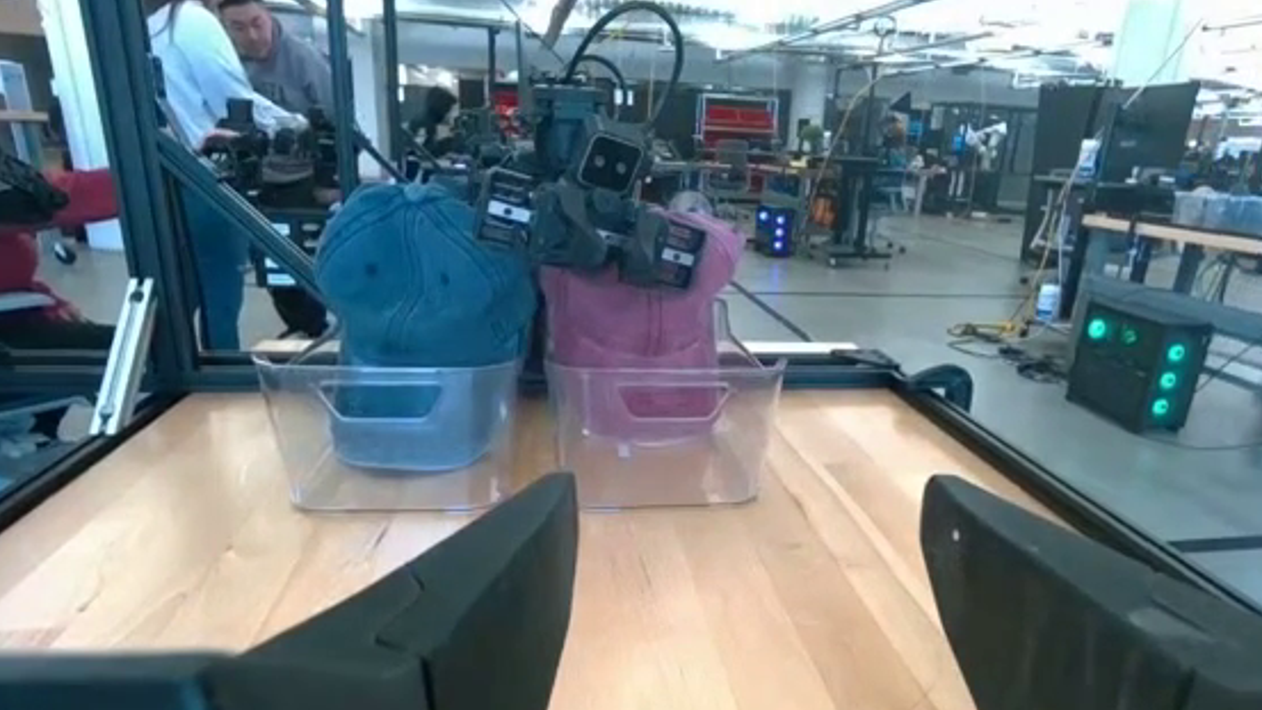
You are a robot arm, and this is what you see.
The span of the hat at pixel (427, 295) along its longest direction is two hundred twenty-two millimetres.
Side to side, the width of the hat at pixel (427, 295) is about one hundred forty-five millimetres.
